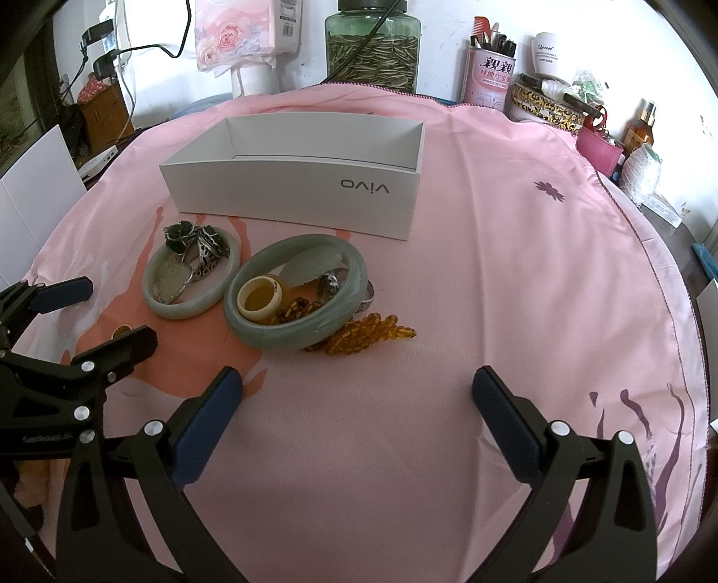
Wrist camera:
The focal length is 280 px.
The camera is separated from the white box at 292,197 by 155 millimetres.
The scene depth at the spot at 352,493 is 85 millimetres.
The spot at 316,343 sits 108 millimetres from the camera.
distance from the spot at 419,386 to the white box at 292,197 is roughly 125 millimetres
